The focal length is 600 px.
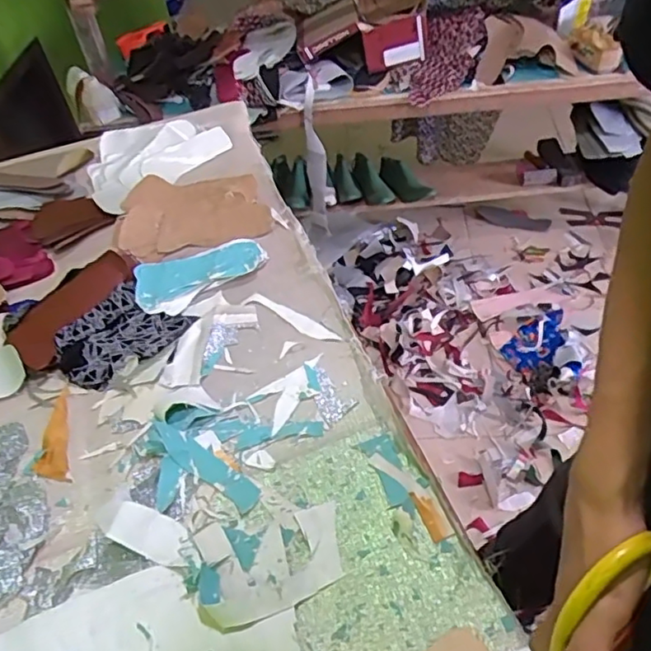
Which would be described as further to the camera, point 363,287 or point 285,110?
point 363,287

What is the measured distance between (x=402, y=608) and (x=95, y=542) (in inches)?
11.42

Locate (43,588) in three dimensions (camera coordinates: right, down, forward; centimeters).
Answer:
(-25.9, 24.2, 55.4)

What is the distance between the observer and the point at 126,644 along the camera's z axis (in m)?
0.51

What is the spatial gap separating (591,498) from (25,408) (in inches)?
23.74

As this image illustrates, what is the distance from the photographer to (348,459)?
624mm

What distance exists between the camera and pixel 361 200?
172.1cm

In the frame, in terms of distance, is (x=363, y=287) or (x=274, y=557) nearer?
(x=274, y=557)

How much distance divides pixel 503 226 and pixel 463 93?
2.556 feet

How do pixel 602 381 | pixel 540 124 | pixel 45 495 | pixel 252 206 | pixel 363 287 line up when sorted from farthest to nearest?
pixel 540 124 > pixel 363 287 > pixel 252 206 > pixel 45 495 > pixel 602 381

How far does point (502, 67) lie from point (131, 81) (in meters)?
0.84

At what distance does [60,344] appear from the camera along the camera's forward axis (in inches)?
28.36

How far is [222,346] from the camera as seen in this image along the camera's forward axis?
734 mm

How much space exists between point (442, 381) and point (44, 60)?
4.258ft

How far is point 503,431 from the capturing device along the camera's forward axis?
58.56 inches

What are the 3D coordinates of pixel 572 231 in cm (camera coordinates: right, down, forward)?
(79.8, -30.5, 195.2)

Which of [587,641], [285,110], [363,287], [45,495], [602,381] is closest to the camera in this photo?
[587,641]

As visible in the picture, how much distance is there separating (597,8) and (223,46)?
35.10 inches

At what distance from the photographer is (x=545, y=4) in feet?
4.85

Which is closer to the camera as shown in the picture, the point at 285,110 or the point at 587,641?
the point at 587,641

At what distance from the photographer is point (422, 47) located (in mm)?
1361

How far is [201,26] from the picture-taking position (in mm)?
1562

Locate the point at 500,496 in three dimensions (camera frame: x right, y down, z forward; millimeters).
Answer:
(400, 390, 1379)
